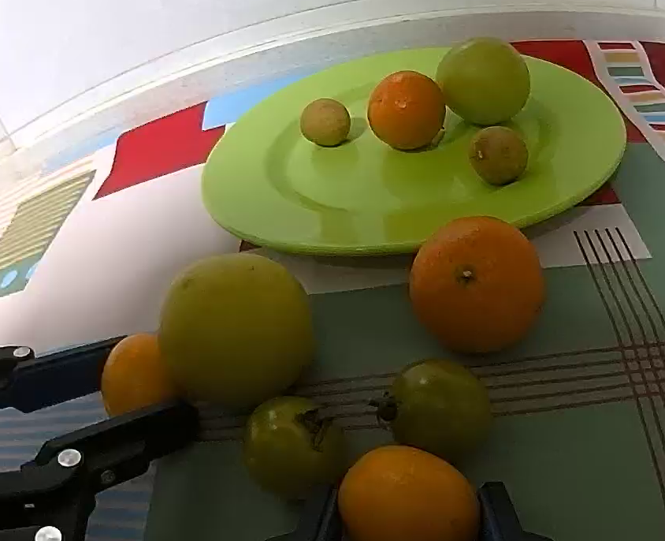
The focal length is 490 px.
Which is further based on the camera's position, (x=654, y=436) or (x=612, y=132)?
(x=612, y=132)

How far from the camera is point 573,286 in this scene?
0.161m

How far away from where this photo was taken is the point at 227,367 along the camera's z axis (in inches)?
5.36

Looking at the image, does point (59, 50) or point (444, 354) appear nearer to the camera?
point (444, 354)

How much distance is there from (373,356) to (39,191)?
38.7cm

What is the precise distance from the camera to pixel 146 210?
292mm

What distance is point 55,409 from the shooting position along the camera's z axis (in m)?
0.188

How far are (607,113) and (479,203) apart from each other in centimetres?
10.0

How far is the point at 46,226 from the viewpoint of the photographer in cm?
33.5

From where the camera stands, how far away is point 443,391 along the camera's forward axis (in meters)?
0.119

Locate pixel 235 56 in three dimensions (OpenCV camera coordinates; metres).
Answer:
(-0.080, -0.170, 0.353)

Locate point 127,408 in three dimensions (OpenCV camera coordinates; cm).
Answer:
(-7.0, 4.2, 14.8)

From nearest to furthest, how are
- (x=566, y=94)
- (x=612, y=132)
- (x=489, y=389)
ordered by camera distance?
1. (x=489, y=389)
2. (x=612, y=132)
3. (x=566, y=94)

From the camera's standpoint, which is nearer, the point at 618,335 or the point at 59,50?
the point at 618,335

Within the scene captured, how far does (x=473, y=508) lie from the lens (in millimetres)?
97

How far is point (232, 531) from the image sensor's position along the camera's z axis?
0.422 feet

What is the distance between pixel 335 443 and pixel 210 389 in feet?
0.141

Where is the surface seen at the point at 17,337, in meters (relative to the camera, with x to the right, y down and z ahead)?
(-0.188, 0.029, 0.242)

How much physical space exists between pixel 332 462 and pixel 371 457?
0.018 meters

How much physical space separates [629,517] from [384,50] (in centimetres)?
33.5

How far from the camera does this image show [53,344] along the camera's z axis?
22.5 centimetres

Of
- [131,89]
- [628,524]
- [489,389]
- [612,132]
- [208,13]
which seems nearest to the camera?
[628,524]

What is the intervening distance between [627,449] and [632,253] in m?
0.087
